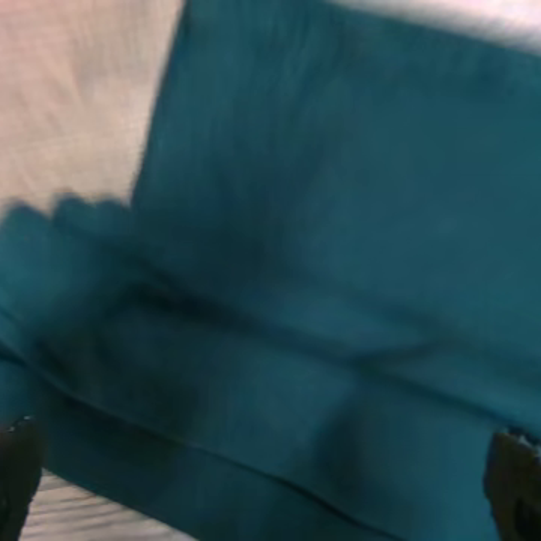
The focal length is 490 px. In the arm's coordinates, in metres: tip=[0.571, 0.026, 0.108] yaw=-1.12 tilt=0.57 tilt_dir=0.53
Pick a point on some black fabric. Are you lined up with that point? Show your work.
Black fabric: pixel (417, 262)
Where the gripper would land: (276, 383)
Offset right in the image ≈ 0.059 m
Offset up in the image ≈ 0.050 m
Image right, in the arm's axes = (cos(yaw), sin(yaw)) = (cos(-1.12), sin(-1.12)) = (0.436, -0.900)
Image up, in the arm's axes = (-sin(yaw), cos(yaw)) = (0.900, 0.436)
Move = offset right × image right + offset up × image up = 0.059 × (0.436, -0.900) + 0.050 × (0.900, 0.436) = (0.071, -0.031) m
Target = tip + move = (0.571, 0.026) + (0.071, -0.031) = (0.642, -0.005) m
Length of the move = √(0.071² + (-0.031)²) = 0.077 m
Lined up (within 0.02 m)? 0.077 ≥ 0.02, so no
